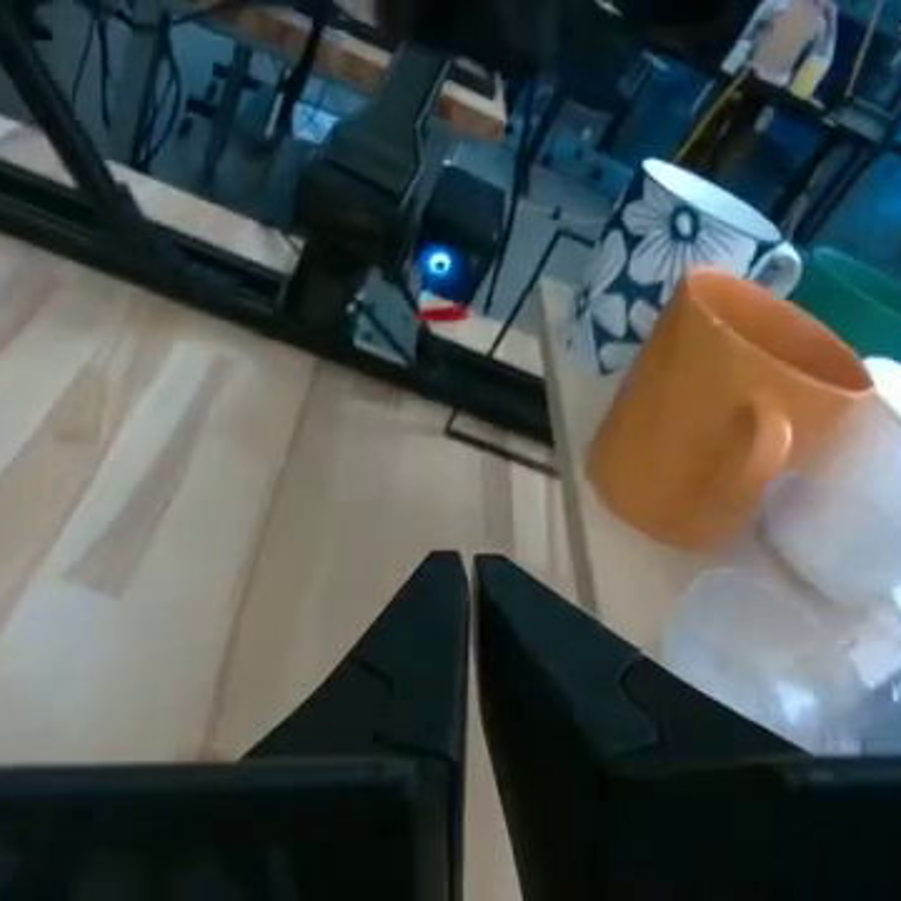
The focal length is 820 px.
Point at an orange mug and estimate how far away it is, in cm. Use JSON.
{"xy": [744, 386], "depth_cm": 30.0}
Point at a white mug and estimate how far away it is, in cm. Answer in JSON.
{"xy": [882, 514], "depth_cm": 33.6}
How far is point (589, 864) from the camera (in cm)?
6.5
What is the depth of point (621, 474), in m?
0.352
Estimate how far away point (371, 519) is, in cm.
51.7
